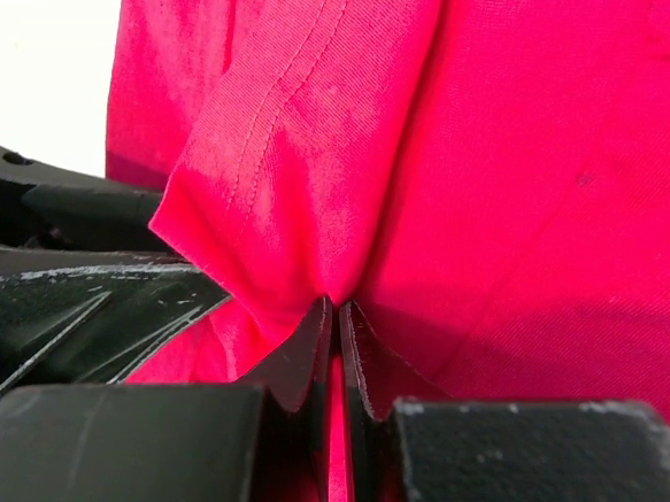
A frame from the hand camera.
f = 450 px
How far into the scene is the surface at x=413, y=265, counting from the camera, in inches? 5.0
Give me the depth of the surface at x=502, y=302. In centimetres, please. 11.5
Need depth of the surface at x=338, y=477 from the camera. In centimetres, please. 15.0
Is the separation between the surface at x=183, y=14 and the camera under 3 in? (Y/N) N.
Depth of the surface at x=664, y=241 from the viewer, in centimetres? 9.5
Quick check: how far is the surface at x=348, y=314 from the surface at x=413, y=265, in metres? 0.023
